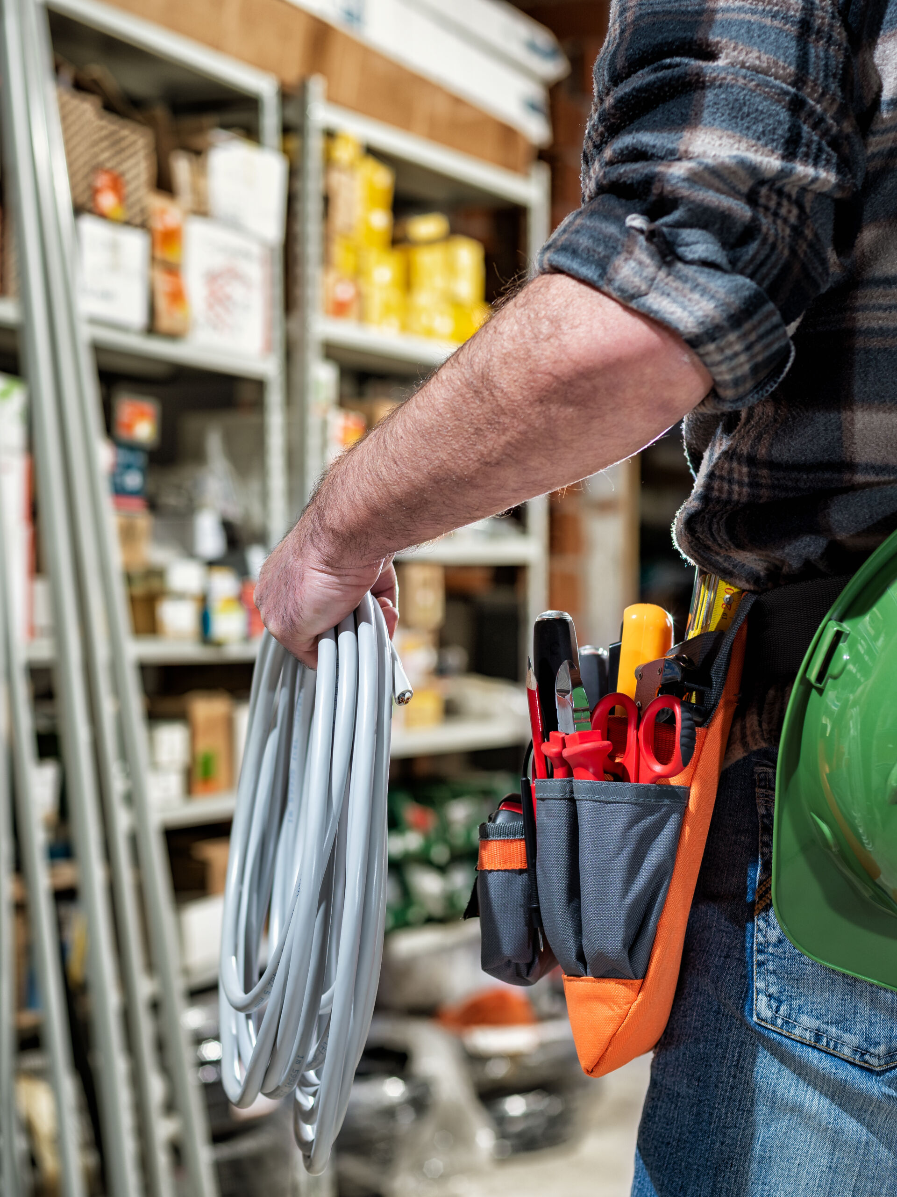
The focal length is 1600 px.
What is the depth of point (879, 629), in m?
0.918
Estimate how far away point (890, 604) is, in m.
0.916
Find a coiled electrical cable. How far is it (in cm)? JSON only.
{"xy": [310, 876], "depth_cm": 107.6}
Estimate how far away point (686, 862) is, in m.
1.003
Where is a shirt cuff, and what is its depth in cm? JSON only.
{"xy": [678, 292], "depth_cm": 86.0}
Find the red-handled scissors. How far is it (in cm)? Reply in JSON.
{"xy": [645, 738], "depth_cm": 101.4}
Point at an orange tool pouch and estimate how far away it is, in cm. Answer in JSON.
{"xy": [626, 883], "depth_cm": 98.3}
